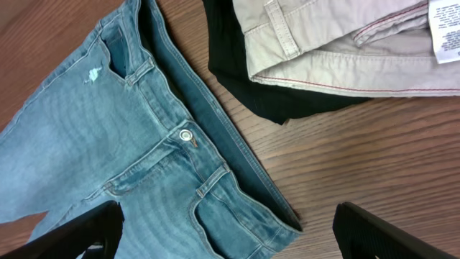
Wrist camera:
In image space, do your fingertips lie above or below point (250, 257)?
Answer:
above
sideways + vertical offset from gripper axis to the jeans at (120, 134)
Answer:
153 mm left and 72 mm down
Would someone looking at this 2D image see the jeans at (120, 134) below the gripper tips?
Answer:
no
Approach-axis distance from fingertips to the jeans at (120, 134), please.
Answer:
about 222 mm
